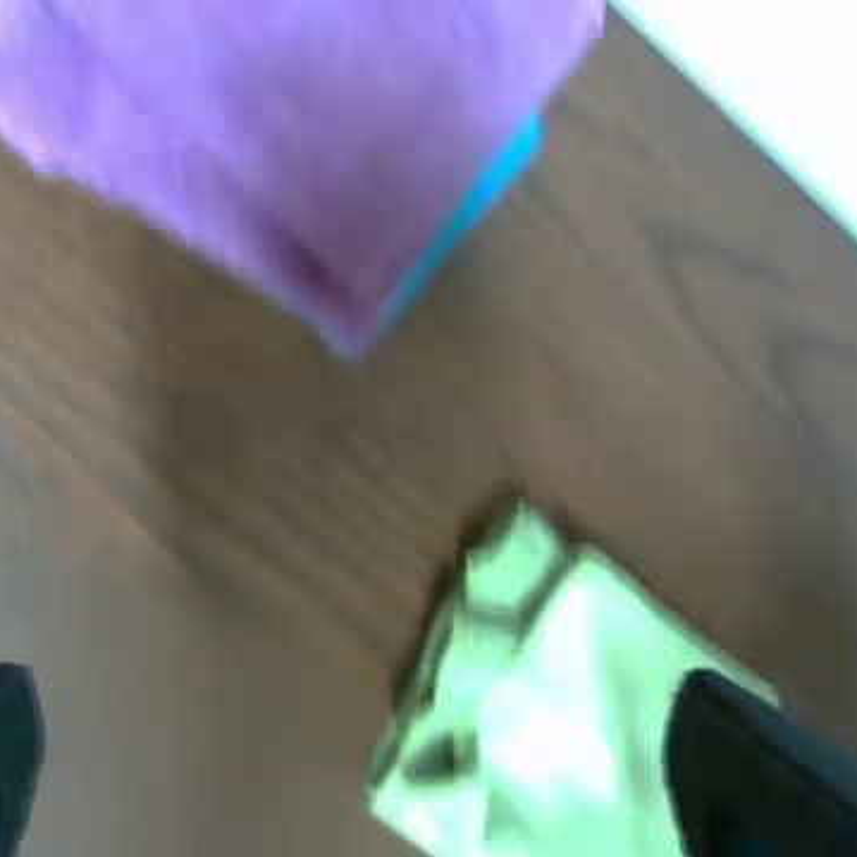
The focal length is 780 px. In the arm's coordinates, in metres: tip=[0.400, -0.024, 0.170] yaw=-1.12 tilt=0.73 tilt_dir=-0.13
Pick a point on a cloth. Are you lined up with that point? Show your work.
Cloth: at (555, 703)
Where the gripper would land if lowered straight down: (99, 598)
Offset right in the image ≈ 0.154 m
Offset up in the image ≈ -0.038 m
Image right, in the arm's axes = (cos(yaw), sin(yaw)) = (cos(-1.12), sin(-1.12)) = (0.436, -0.900)
Image up, in the arm's axes = (-sin(yaw), cos(yaw)) = (0.900, 0.436)
Move = offset right × image right + offset up × image up = 0.154 × (0.436, -0.900) + (-0.038) × (0.900, 0.436) = (0.033, -0.155) m
Target = tip + move = (0.400, -0.024) + (0.033, -0.155) = (0.433, -0.179) m
Distance to move = √(0.033² + (-0.155)²) = 0.158 m
Lined up (within 0.02 m)? 0.158 ≥ 0.02, so no
